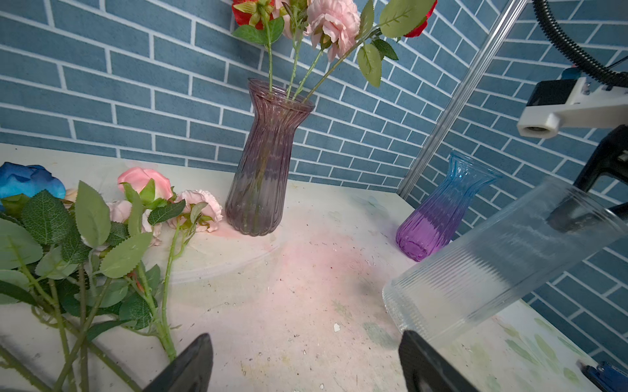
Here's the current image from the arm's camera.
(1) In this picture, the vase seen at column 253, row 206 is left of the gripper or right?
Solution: Left
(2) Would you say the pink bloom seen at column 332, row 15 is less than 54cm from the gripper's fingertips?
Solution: Yep
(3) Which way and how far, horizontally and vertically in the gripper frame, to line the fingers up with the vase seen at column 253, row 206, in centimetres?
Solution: Left 8.6cm, down 7.0cm
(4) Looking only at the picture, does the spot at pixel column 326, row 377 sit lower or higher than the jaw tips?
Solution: Lower
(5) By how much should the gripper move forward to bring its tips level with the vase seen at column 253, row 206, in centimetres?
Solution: 26.0cm
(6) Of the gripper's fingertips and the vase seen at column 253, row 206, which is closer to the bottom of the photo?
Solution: The gripper's fingertips
